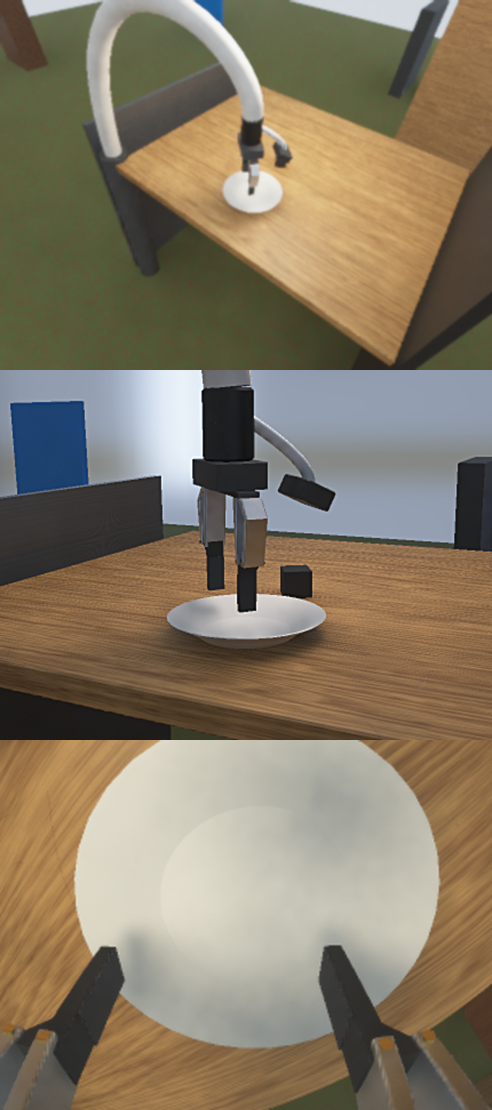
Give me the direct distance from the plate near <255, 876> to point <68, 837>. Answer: The distance of the plate near <255, 876> from point <68, 837> is about 98mm.
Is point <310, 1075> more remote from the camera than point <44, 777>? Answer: Yep
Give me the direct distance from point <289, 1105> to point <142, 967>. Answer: Between point <289, 1105> and point <142, 967>, the distance is 1820mm.
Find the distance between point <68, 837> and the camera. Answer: Relative to the camera, point <68, 837> sits at a depth of 136mm.
